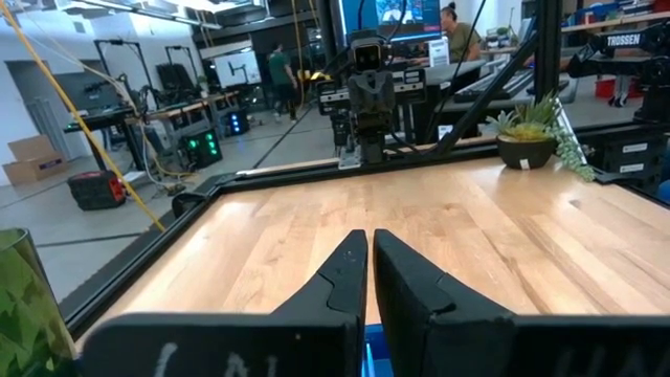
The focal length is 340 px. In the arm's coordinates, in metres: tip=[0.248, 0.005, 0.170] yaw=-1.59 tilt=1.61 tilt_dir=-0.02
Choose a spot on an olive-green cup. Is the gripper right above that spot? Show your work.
Olive-green cup: pixel (38, 354)
Going straight down, the gripper lands: below the picture
Gap right in the picture: about -0.250 m
Gap up in the picture: about 0.097 m
Picture right, in the arm's axes = (cos(yaw), sin(yaw)) = (cos(-1.59), sin(-1.59)) = (-0.019, -1.000)
Picture up, in the arm's axes = (-sin(yaw), cos(yaw)) = (1.000, -0.019)
Move = gap right * picture right + gap up * picture up = -0.250 * (-0.019, -1.000) + 0.097 * (1.000, -0.019) = (0.102, 0.248) m
New position = tip + move = (0.248, 0.005) + (0.102, 0.248) = (0.350, 0.253) m
Distance to move = sqrt(0.102^2 + 0.248^2) = 0.268 m
Lined up (within 0.02 m)? 0.268 >= 0.02, so no
